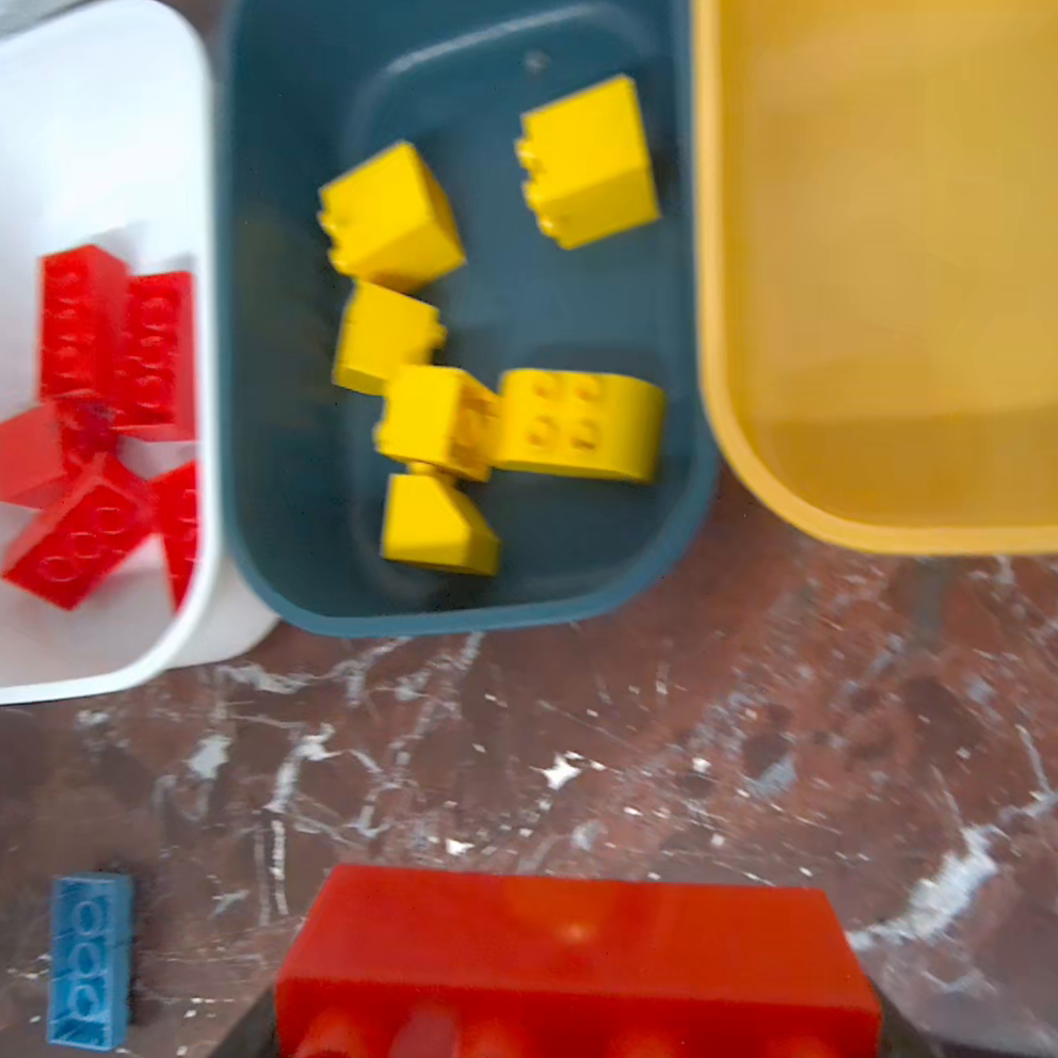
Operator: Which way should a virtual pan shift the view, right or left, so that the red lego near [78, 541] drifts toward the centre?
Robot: left
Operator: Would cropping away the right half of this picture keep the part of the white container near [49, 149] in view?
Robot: yes
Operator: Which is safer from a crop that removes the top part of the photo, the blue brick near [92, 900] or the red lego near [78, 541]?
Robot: the blue brick
